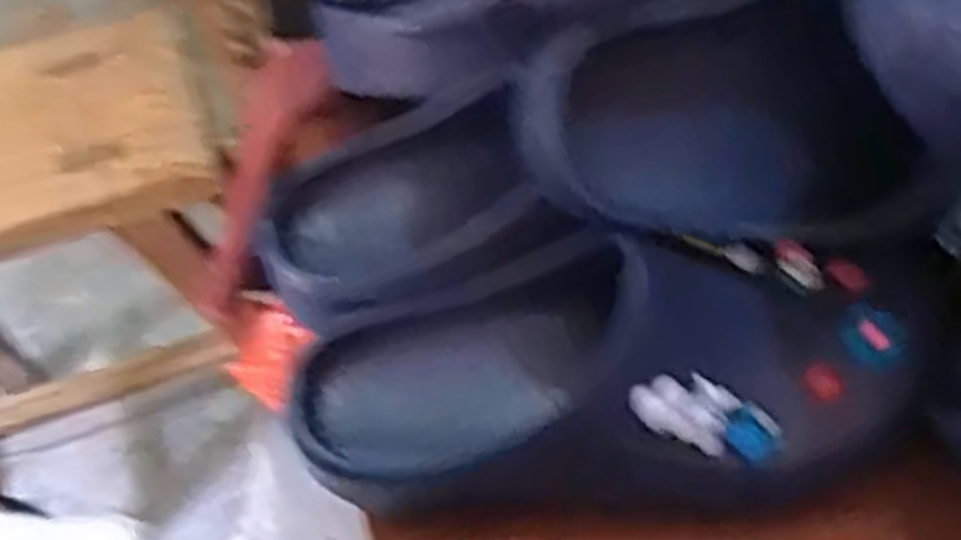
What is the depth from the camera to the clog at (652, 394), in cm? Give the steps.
Edges: (295, 378), (930, 370)
Actual size parallel to the image plane ≈ 25.9 cm
Size in the image = √((930 - 295)² + (378 - 370)²) = 635 px
Focal length ≈ 1080 px
Depth = focal length · actual size / size in the image = 1080 · 25.9 / 635 = 44.1 cm
